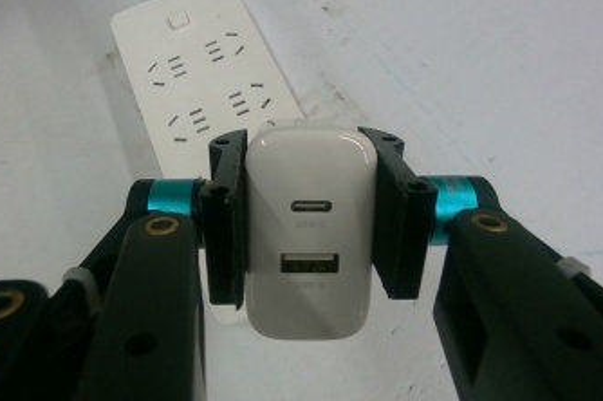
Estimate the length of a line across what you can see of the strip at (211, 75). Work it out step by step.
Real span: about 8.7 cm
Edge pixels: (138, 105), (270, 51)
Apparent span = sqrt((270 - 138)^2 + (105 - 51)^2) = 143 px
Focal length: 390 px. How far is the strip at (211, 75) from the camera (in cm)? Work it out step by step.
Depth = focal length * real span / apparent span = 390 * 8.7 / 143 = 23.7 cm
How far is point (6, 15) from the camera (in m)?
0.31
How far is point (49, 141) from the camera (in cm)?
26.7
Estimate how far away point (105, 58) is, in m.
0.29
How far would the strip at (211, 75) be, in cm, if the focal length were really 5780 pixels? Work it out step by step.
Depth = focal length * real span / apparent span = 5780 * 8.7 / 143 = 351.7 cm
